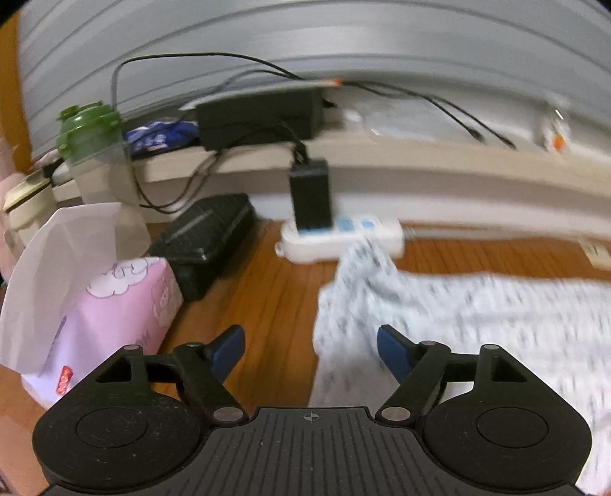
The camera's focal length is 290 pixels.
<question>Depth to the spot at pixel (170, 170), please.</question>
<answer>From where the picture was taken, the spot at pixel (170, 170) is about 317 millimeters away.</answer>
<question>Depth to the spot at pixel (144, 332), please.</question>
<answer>From where the picture was taken, the spot at pixel (144, 332) is about 184 millimeters away.</answer>
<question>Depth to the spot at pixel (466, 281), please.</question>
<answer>From where the picture was taken, the spot at pixel (466, 281) is about 233 millimeters away.</answer>
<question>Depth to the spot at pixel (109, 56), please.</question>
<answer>From where the picture was taken, the spot at pixel (109, 56) is about 301 millimeters away.</answer>
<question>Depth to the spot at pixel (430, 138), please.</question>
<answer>From where the picture was taken, the spot at pixel (430, 138) is about 261 millimeters away.</answer>
